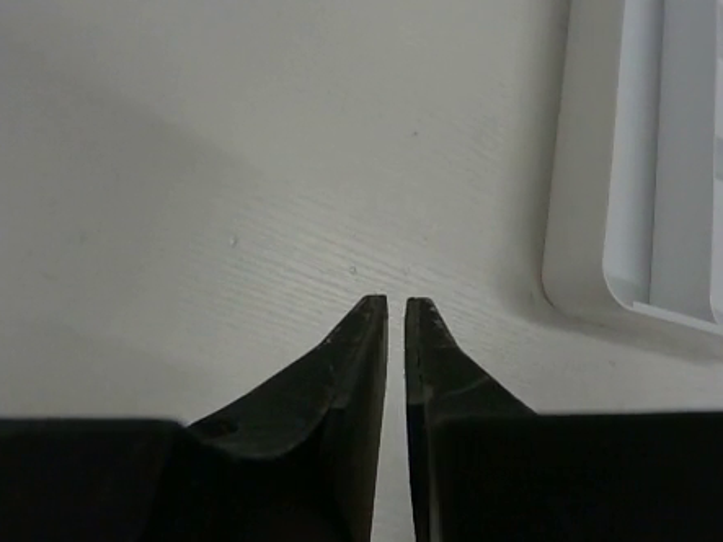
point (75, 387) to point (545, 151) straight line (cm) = 22.6
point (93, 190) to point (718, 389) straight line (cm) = 32.0
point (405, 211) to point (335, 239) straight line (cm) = 3.5
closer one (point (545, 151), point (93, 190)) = point (93, 190)
